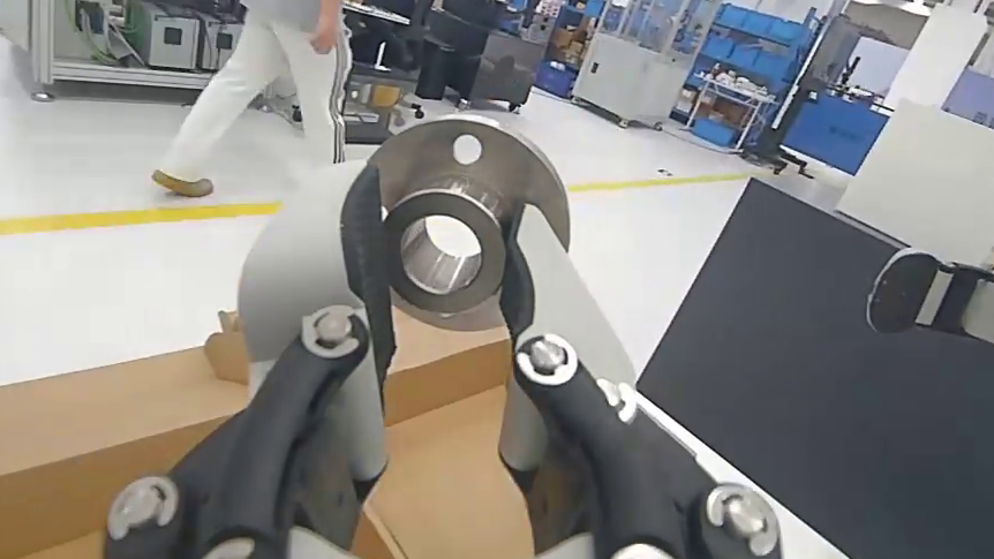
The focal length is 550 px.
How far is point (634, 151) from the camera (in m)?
5.278
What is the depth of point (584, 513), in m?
0.074
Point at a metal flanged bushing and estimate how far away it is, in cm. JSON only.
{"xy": [460, 178], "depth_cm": 13.2}
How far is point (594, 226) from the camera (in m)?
3.234
